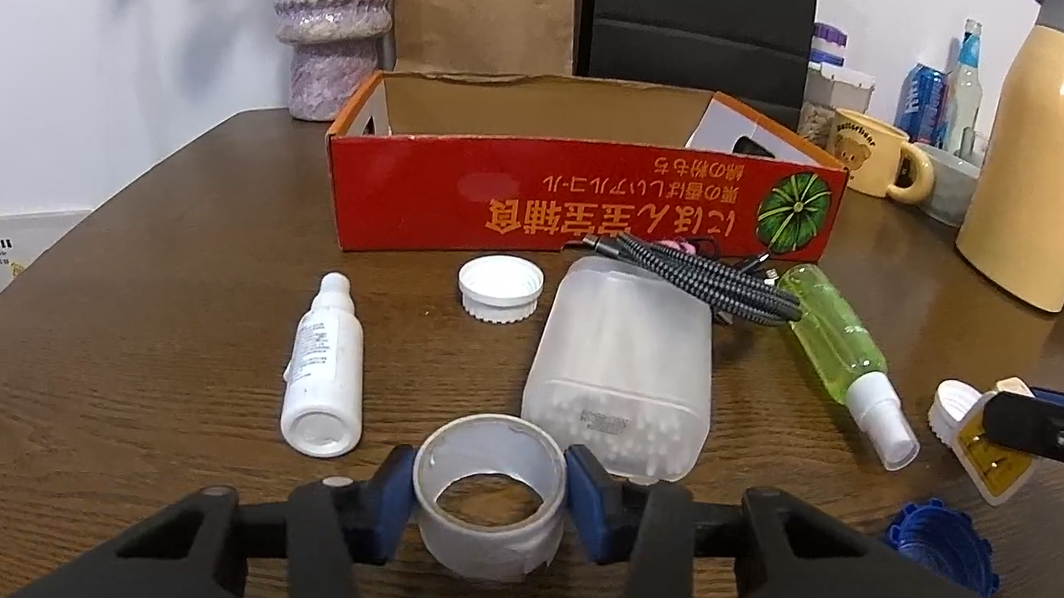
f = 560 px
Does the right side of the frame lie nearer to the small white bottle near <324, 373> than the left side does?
no
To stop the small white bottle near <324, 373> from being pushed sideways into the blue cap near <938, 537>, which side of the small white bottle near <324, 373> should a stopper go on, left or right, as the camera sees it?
right
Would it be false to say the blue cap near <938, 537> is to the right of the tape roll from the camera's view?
no
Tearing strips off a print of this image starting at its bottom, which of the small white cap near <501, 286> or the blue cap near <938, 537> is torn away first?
the blue cap
